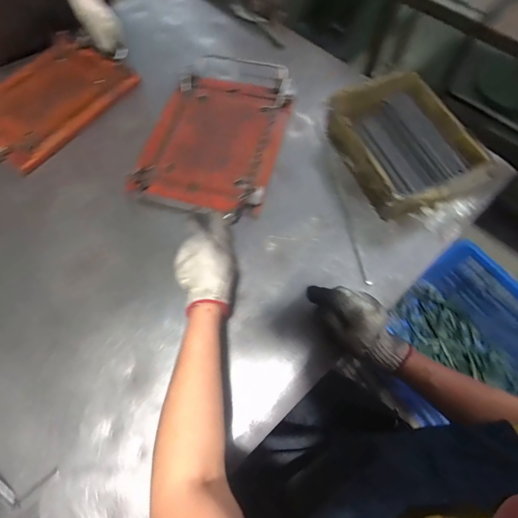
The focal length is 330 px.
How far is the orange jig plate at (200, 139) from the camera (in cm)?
62.2
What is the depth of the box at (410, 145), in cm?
57.2
